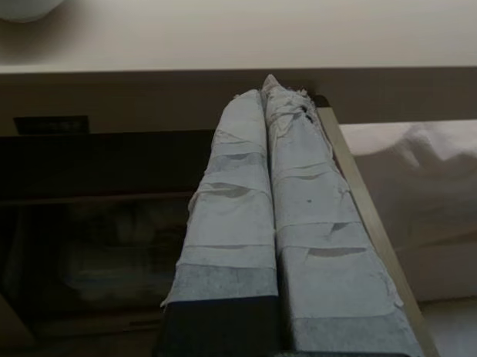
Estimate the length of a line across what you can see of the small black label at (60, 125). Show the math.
Real span ~ 6.8 cm
Edges: (15, 125), (89, 125)
Span in the image = 89 - 15 = 74 px
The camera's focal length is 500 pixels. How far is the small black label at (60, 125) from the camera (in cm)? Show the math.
Distance = focal length * real span / span in the image = 500 * 6.8 / 74 = 45.9 cm
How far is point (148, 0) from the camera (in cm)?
47.2
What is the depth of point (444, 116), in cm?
53.6
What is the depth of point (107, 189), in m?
0.801
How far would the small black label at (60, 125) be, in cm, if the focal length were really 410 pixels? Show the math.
Distance = focal length * real span / span in the image = 410 * 6.8 / 74 = 37.7 cm
